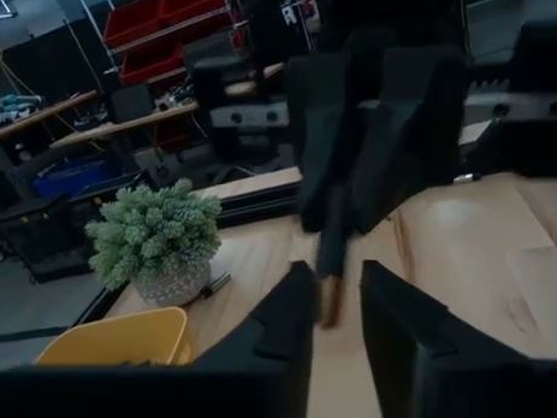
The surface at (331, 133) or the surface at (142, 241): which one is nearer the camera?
surface at (331, 133)
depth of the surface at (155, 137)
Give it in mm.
3405
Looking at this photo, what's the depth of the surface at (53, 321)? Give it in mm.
2273
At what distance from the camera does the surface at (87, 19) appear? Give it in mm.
3716
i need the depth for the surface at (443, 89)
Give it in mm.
144
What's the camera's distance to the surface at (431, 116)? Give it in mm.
147
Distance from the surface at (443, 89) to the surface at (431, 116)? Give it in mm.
10
